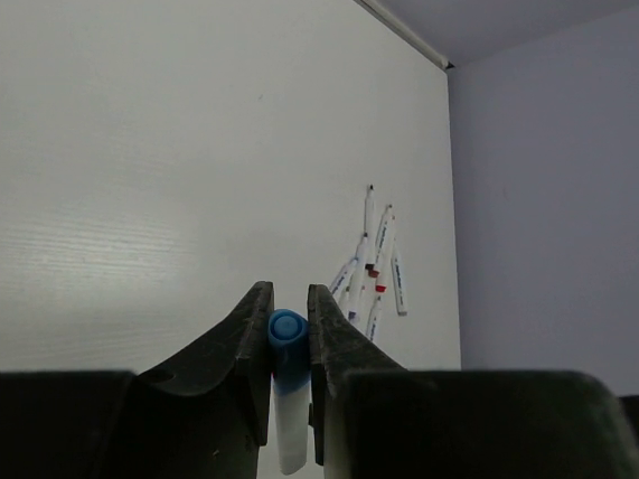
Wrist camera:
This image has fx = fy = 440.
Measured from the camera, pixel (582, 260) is 68 cm away.
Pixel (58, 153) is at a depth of 29 cm.
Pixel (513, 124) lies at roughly 77 cm from the camera.
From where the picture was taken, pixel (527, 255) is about 74 cm away.
